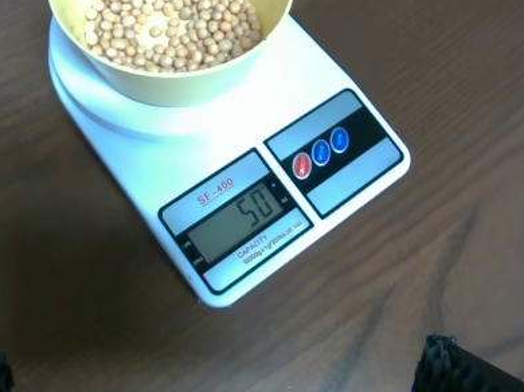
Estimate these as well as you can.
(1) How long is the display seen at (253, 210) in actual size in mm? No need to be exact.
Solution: The physical length of the display seen at (253, 210) comes to roughly 52 mm.
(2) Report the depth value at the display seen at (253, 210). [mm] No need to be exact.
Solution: The display seen at (253, 210) sits 239 mm from the camera.
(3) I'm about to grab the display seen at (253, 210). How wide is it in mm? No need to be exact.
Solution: In reality, the display seen at (253, 210) is 20 mm wide.
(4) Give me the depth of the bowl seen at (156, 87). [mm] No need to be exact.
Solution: Looking through the camera, the bowl seen at (156, 87) is about 213 mm away.
